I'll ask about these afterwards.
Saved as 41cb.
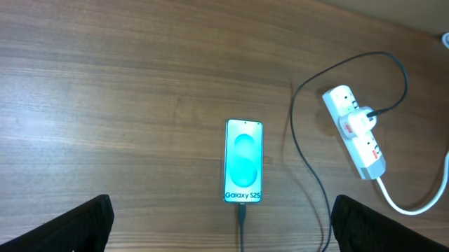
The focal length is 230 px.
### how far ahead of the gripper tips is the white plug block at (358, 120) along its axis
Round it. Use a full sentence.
The forward offset of the white plug block at (358, 120) from the gripper's fingertips along the gripper's axis is 0.33 meters.

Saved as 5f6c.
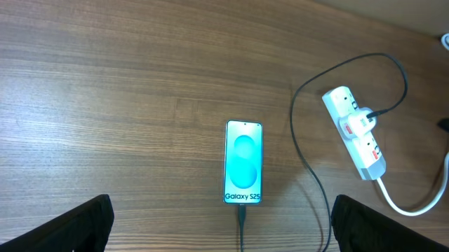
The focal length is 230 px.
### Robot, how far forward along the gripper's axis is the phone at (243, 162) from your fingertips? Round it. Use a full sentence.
Counting only the direction the gripper points, the phone at (243, 162) is ahead of the jaw tips by 0.27 meters.

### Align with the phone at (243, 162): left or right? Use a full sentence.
Aligning the TCP with the phone at (243, 162) requires a shift to the right.

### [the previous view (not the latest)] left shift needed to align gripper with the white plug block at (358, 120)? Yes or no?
no

